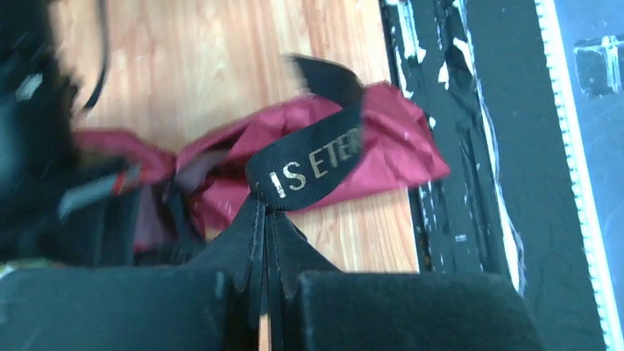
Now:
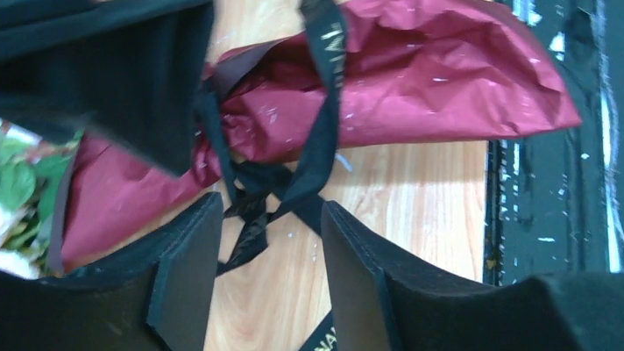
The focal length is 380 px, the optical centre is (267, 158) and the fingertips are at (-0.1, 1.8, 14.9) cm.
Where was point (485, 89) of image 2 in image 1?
[380, 155]
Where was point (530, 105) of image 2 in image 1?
[413, 162]
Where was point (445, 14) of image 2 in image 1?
[334, 113]
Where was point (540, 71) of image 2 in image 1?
[414, 140]
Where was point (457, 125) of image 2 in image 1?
[368, 185]
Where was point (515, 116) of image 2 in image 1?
[405, 172]
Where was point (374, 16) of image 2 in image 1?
[282, 122]
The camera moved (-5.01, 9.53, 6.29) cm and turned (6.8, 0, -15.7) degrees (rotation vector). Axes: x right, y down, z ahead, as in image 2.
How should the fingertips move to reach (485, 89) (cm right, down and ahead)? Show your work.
In image 1: (380, 155)
Lens distortion: small
Without the rotation = (380, 155) rotated by (-6.8, 0, 15.7) degrees = (372, 231)
Shift in y = 231 − 89 = 142 px
Pixels from centre = 231 − 158 = 73 px
Depth = (focal length × move down − pixels from centre × move ahead) / shift = (380 × 9.53 − 73 × 6.29) / 142 = (3621.4 − 459.17) / 142 = 3162.23 / 142 = 22.3 cm
Right of the camera ≈ 13.0 cm
Down from the camera ≈ -4.1 cm
From the fingertips = (right, down, depth) − fingertips = (13.0, -4.1, 22.3) − (-0.1, 1.8, 14.9) = (13.1, -5.9, 7.4) cm
Between the fingers? no
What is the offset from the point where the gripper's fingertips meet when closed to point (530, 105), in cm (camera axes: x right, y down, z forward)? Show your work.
In image 1: (413, 162)
Lens distortion: small
Without the rotation = (413, 162) rotated by (-6.8, 0, 15.7) degrees = (402, 247)
Shift in y = 247 − 105 = 142 px
Pixels from centre = 247 − 158 = 89 px
Depth = (focal length × move down − pixels from centre × move ahead) / shift = (380 × 9.53 − 89 × 6.29) / 142 = (3621.4 − 559.81) / 142 = 3061.59 / 142 = 21.6 cm
Right of the camera ≈ 15.2 cm
Down from the camera ≈ -3.0 cm
From the fingertips = (right, down, depth) − fingertips = (15.2, -3.0, 21.6) − (-0.1, 1.8, 14.9) = (15.3, -4.8, 6.7) cm
Between the fingers? no
